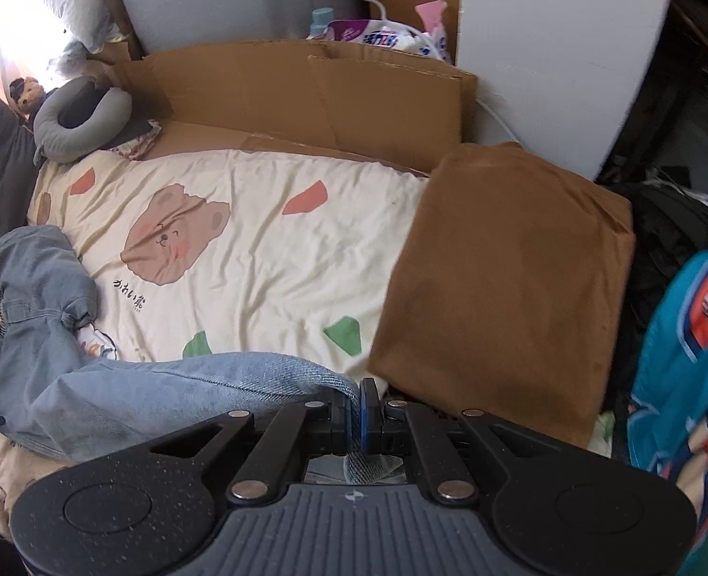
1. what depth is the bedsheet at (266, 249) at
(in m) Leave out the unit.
0.507
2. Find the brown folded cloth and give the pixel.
(506, 306)
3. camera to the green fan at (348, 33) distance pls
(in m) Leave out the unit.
Not visible
